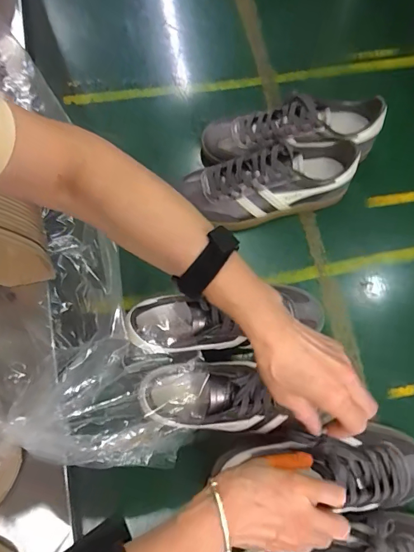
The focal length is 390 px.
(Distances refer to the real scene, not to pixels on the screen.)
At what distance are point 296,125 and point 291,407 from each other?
38.3 cm

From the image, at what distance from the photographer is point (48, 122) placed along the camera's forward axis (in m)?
0.274

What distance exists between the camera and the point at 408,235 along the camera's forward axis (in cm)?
72.6

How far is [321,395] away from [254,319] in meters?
0.085

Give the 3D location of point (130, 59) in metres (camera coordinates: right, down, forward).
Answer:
(-0.136, -0.385, 0.695)

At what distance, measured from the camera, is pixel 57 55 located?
0.681m

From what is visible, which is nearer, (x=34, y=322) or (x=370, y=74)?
(x=34, y=322)

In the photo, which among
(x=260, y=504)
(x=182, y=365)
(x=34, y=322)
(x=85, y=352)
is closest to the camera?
(x=260, y=504)

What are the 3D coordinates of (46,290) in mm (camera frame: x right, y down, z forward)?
(-211, 19, 516)

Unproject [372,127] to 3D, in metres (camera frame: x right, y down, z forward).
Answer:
(0.231, -0.207, 0.546)

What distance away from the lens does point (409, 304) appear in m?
0.870

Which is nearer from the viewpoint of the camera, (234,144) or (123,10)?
(234,144)

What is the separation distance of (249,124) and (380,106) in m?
0.182

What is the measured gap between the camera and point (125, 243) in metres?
0.329

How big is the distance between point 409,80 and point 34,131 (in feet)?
2.160

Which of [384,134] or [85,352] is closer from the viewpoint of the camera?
[85,352]

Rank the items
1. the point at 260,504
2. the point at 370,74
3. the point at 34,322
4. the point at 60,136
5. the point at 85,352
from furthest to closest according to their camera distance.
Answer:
the point at 370,74, the point at 34,322, the point at 85,352, the point at 260,504, the point at 60,136

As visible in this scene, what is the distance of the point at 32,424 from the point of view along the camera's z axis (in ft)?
1.349

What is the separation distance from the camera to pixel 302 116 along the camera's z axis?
55.6cm

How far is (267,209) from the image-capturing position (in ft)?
1.851

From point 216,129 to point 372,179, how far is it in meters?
0.289

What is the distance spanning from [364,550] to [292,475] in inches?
5.03

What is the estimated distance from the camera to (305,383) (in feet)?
1.081
